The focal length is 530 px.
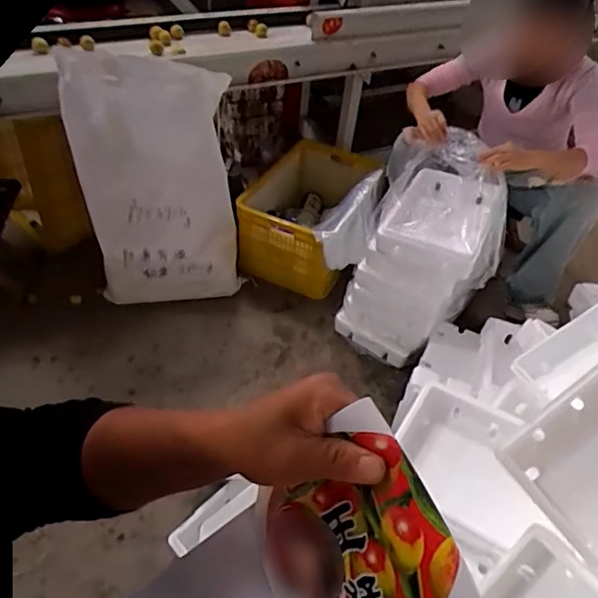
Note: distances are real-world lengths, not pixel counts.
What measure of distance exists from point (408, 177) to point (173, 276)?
0.807 metres

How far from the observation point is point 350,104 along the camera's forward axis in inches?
91.46

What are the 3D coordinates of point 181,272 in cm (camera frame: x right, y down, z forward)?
(-38.3, -8.6, 174.3)

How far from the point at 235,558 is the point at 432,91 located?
5.912 feet

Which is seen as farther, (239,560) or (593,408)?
(593,408)

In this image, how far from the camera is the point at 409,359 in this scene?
1.700 m

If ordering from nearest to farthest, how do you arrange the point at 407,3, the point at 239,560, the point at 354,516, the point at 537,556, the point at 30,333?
the point at 354,516, the point at 239,560, the point at 537,556, the point at 30,333, the point at 407,3

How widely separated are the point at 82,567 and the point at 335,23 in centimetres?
184.1

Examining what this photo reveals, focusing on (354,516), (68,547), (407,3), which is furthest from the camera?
(407,3)

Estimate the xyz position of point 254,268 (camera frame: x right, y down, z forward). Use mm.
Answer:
(-166, -113, 1969)

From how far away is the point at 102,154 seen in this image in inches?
57.55

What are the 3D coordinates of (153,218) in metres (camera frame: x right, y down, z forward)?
(-0.432, -0.238, 1.584)

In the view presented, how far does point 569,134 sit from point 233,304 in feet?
4.138

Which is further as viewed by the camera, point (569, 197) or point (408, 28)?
point (408, 28)

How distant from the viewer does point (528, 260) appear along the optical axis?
1799mm

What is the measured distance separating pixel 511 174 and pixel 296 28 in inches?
38.88

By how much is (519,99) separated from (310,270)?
4.801 feet

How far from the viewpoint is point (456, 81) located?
1855mm

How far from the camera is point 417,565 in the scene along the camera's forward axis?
0.239 meters

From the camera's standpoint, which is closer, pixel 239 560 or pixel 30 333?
pixel 239 560

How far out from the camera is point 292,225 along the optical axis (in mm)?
1787

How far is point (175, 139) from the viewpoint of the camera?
141.7cm

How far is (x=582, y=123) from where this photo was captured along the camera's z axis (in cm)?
166.5
